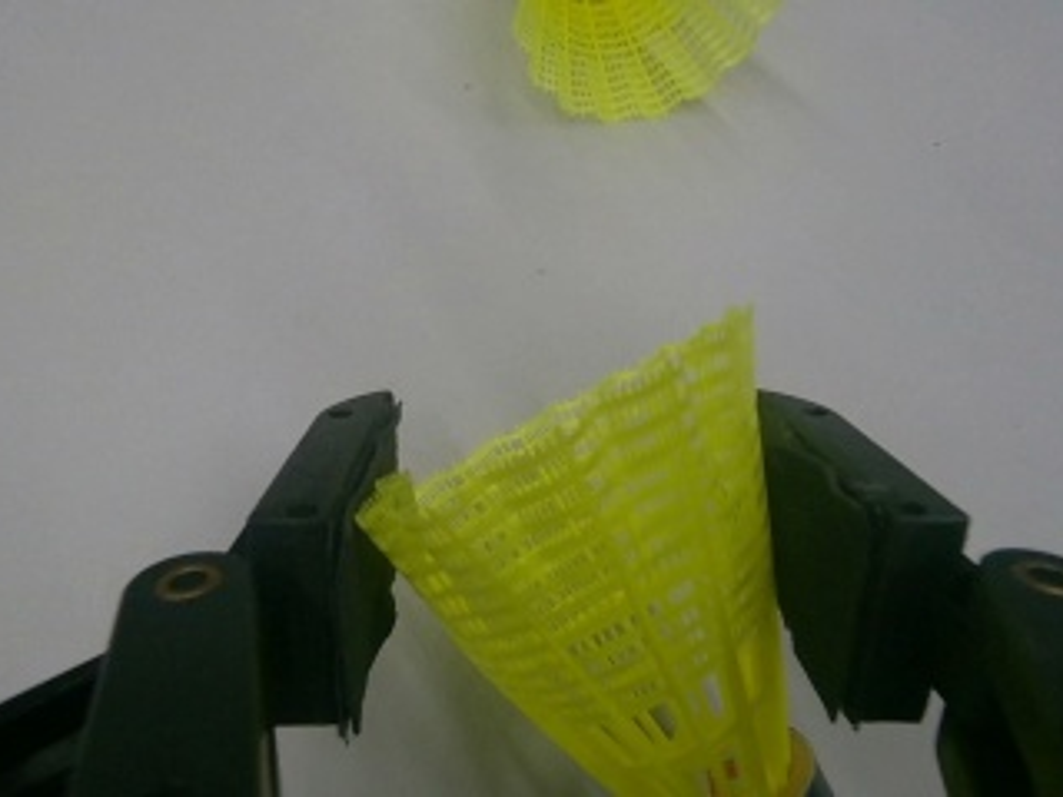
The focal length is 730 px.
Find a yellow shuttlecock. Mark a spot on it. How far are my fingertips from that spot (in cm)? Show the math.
Where the fingertips would meet: pixel (563, 440), depth ≈ 11.2 cm
Yellow shuttlecock: pixel (629, 58), depth ≈ 18.6 cm
Ahead = object depth − fingertip depth = 18.6 − 11.2 = 7.4 cm
Right of the fingertips ≈ 2.3 cm
Down from the fingertips ≈ -9.4 cm
Distance = √(ahead² + right² + down²) = √(7.4² + 2.3² + (-9.4)²) = 12.2 cm
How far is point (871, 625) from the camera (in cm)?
7.1
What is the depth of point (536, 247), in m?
0.16
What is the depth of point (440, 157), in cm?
17.0
